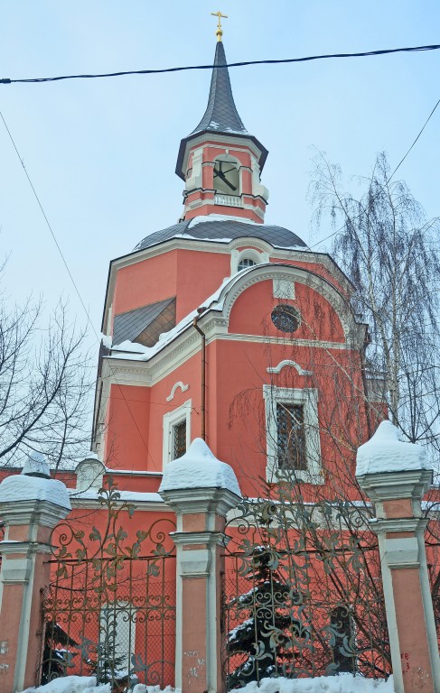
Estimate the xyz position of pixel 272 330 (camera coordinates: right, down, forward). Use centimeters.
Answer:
(105, -32, 1420)

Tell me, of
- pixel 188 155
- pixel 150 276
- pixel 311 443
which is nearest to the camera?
pixel 311 443

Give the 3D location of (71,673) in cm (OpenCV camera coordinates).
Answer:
(-191, 423, 914)

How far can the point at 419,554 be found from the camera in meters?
5.24

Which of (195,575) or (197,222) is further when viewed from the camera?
(197,222)

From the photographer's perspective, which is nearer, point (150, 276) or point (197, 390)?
point (197, 390)

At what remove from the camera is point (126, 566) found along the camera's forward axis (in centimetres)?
1080

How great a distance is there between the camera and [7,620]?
5973mm

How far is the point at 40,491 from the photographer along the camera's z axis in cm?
626

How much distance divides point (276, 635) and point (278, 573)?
3.48 ft

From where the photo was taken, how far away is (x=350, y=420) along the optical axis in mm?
9500

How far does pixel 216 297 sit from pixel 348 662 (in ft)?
27.1

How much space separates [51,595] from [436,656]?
3.54 metres

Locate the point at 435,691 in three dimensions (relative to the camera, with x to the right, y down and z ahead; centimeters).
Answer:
(149, 238, 488)

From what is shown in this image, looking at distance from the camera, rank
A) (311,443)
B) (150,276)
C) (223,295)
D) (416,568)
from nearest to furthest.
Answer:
(416,568) → (311,443) → (223,295) → (150,276)

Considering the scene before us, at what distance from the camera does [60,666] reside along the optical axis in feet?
22.0

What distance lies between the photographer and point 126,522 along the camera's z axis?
11844 millimetres

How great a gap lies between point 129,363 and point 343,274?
753 centimetres

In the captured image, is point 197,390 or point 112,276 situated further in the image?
point 112,276

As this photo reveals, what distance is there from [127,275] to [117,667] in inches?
548

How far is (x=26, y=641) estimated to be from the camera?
587cm

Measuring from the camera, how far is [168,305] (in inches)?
713

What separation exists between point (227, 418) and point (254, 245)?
22.2ft
